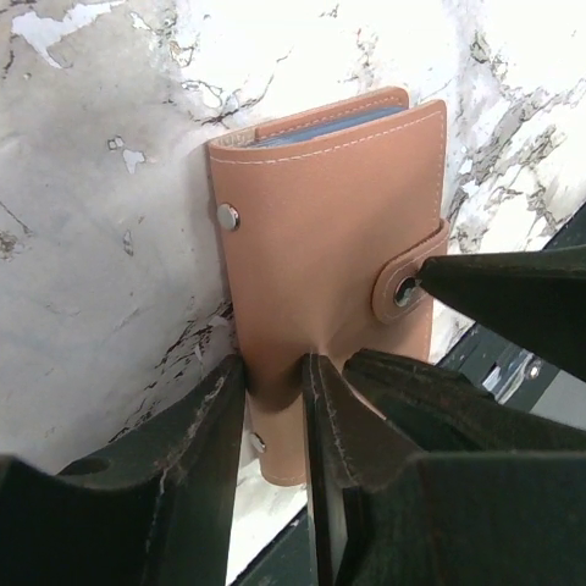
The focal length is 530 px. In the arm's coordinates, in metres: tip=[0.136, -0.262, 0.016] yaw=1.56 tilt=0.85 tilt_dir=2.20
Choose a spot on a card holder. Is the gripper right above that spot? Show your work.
Card holder: pixel (327, 176)
Where the gripper would land: (273, 366)
Gap right in the picture ≈ 0.008 m
Gap up in the picture ≈ 0.053 m
Picture right, in the arm's axes = (cos(yaw), sin(yaw)) = (cos(1.56), sin(1.56)) = (0.011, 1.000)
Picture up, in the arm's axes = (-sin(yaw), cos(yaw)) = (-1.000, 0.011)
Move = gap right × picture right + gap up × picture up = 0.008 × (0.011, 1.000) + 0.053 × (-1.000, 0.011) = (-0.053, 0.009) m
Goal = tip + move = (0.136, -0.262) + (-0.053, 0.009) = (0.083, -0.253) m
Length of the move = √((-0.053)² + 0.009²) = 0.054 m
Lined up (within 0.02 m)? 0.054 ≥ 0.02, so no
